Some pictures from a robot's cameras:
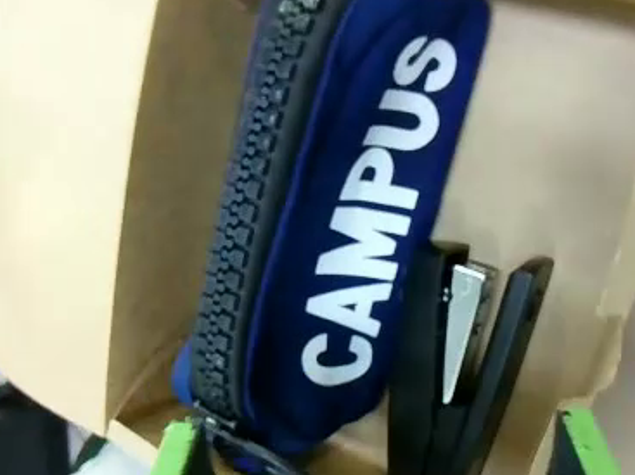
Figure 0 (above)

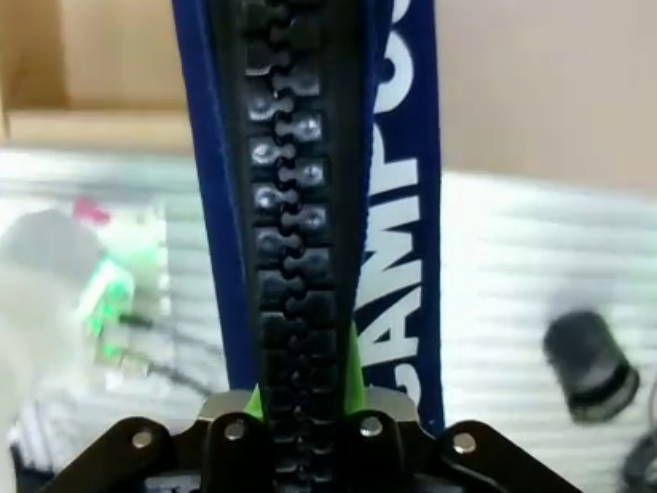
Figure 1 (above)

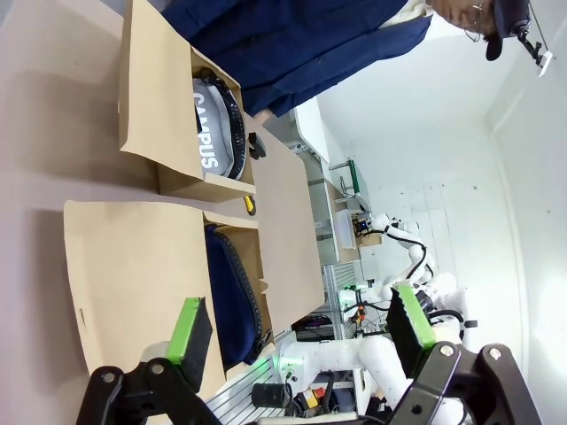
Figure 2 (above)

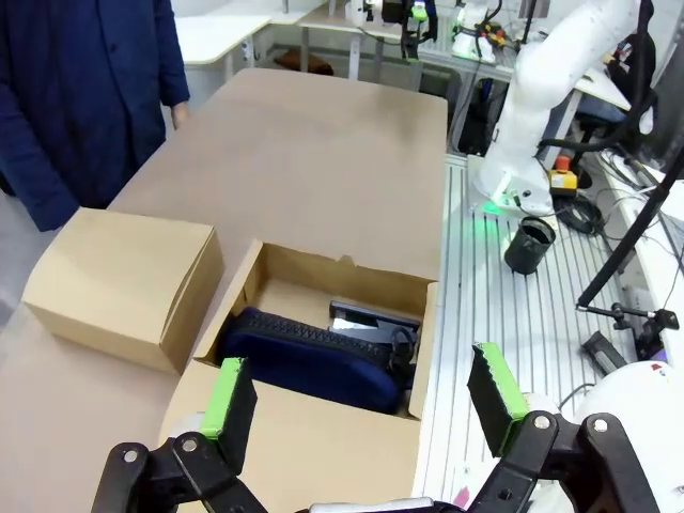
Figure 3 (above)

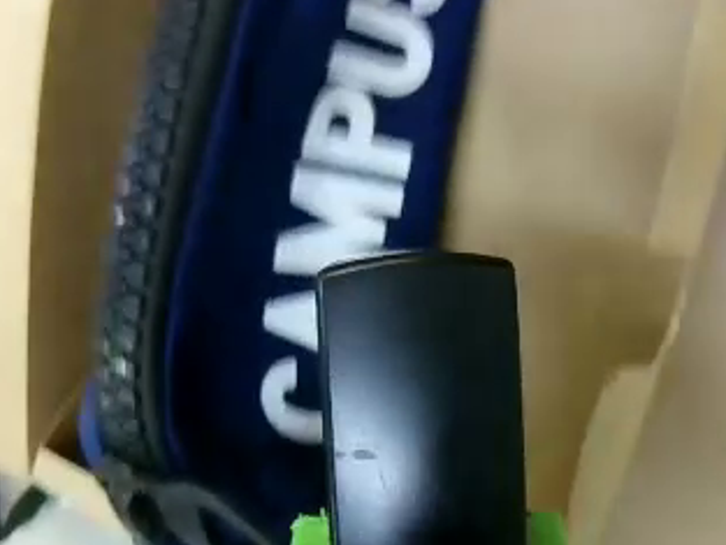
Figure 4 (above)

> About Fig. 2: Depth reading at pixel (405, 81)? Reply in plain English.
Looking through the camera, pixel (405, 81) is about 260.2 cm away.
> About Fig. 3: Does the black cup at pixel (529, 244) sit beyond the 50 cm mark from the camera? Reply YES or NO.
YES
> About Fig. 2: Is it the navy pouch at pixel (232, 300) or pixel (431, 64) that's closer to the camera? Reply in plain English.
Of the two, the navy pouch at pixel (232, 300) and pixel (431, 64), the one nearest the camera is the navy pouch at pixel (232, 300).
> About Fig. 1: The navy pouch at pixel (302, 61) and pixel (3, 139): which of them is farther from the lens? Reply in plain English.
Of the navy pouch at pixel (302, 61) and pixel (3, 139), the camera is farther from pixel (3, 139).
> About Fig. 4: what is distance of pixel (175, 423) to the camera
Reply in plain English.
The camera's distance to pixel (175, 423) comes out to 21.4 cm.
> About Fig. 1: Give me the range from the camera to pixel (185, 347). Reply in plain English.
Pixel (185, 347) has a depth from the camera of 63.3 cm.
